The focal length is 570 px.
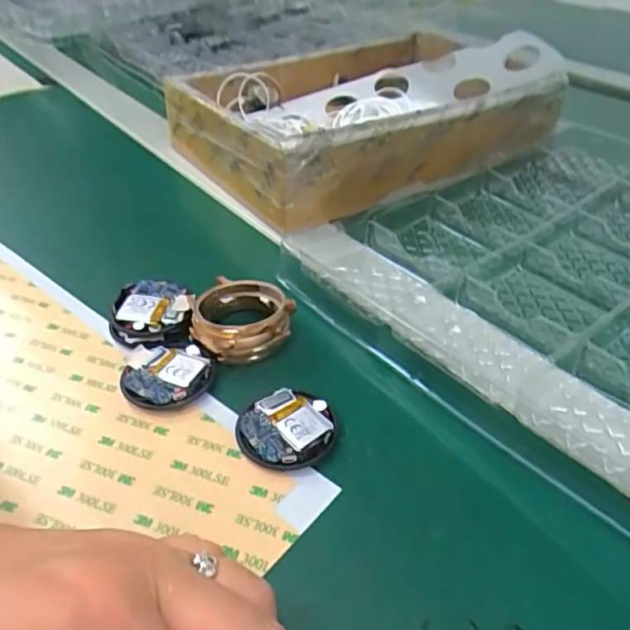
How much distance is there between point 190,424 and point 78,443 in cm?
4.7

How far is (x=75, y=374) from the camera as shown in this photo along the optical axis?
0.908 feet

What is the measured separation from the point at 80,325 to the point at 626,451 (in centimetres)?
26.6

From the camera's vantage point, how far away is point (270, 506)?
220mm

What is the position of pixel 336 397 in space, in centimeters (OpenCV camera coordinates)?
(1.0, 3.9, 26.8)

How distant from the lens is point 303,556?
206 millimetres

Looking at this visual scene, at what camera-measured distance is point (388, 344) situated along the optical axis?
0.938 ft

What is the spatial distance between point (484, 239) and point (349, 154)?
103 mm

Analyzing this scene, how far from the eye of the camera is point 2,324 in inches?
12.10

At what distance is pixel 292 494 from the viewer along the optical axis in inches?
8.76

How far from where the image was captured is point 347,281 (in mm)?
322

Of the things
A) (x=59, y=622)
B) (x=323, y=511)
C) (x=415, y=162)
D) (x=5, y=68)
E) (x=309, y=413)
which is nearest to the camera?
(x=59, y=622)

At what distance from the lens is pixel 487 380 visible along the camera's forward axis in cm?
26.4

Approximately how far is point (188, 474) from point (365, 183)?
23.4 centimetres

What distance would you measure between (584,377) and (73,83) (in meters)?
0.652

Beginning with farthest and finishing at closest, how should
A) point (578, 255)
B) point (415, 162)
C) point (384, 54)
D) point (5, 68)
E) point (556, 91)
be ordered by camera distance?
point (5, 68) > point (384, 54) > point (556, 91) > point (415, 162) > point (578, 255)

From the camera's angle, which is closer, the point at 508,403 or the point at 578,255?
the point at 508,403

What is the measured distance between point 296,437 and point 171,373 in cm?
7.0

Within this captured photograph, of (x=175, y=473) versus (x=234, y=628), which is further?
(x=175, y=473)

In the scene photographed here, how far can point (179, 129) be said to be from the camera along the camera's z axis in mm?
461

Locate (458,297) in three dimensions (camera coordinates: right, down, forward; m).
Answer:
(0.079, -0.010, 0.316)

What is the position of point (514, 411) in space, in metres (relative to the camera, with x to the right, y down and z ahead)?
(0.086, 0.042, 0.247)

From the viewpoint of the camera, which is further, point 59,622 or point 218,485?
point 218,485
